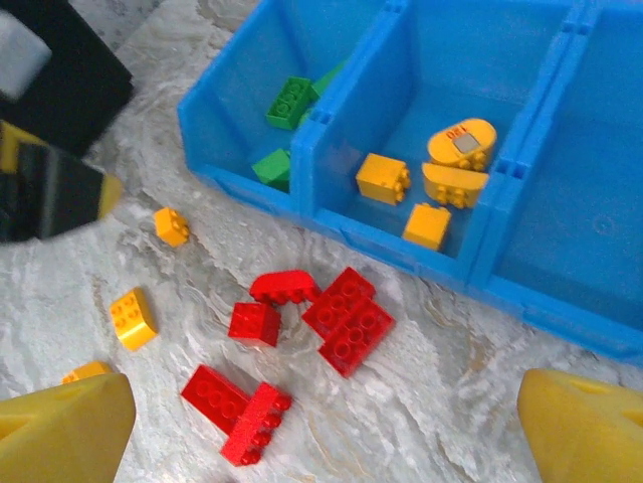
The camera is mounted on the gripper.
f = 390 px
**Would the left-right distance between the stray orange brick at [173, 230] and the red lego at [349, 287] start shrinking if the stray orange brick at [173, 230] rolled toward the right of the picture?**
yes

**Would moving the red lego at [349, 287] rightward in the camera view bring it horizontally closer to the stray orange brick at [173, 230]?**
no

